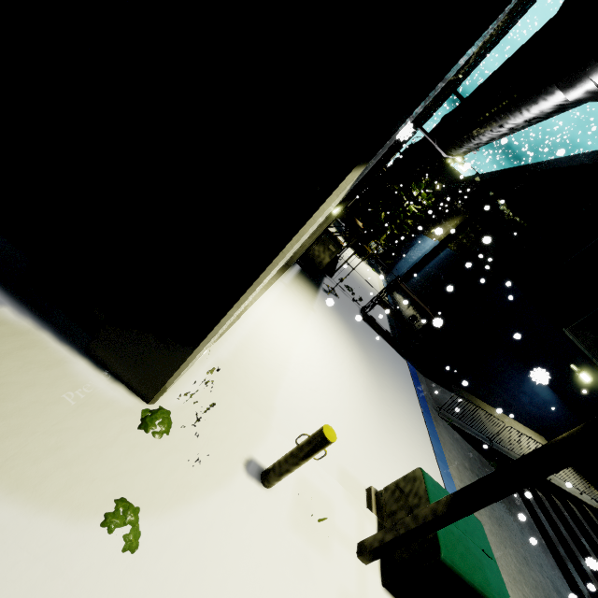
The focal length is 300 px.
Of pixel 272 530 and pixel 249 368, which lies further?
pixel 249 368

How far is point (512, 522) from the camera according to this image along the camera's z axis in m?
8.48

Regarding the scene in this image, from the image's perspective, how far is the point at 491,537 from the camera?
7.02 meters

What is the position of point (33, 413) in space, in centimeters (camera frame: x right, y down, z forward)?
(-234, 101, 263)

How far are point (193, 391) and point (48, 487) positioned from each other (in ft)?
5.65

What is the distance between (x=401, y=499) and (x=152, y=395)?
396 cm

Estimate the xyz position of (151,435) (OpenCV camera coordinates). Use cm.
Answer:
(-158, 147, 320)

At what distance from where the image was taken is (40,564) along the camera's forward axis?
6.81ft

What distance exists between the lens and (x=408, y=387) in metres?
10.7

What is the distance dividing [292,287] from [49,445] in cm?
760

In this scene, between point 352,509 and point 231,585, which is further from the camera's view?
point 352,509

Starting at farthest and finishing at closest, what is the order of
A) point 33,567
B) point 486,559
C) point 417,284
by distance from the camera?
point 417,284 → point 486,559 → point 33,567

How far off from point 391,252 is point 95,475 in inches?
1072

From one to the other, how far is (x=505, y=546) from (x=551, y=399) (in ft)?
29.0

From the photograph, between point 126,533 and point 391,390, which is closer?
point 126,533

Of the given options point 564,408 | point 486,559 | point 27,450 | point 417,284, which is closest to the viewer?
point 27,450

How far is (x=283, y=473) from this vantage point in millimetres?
3564

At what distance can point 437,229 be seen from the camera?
6.80 meters

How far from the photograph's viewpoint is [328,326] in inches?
372

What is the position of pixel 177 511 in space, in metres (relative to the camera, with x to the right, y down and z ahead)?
(-1.17, 2.03, 2.86)

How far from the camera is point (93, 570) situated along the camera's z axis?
7.30 feet

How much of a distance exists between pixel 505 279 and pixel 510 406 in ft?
20.7

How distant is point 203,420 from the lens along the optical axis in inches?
148
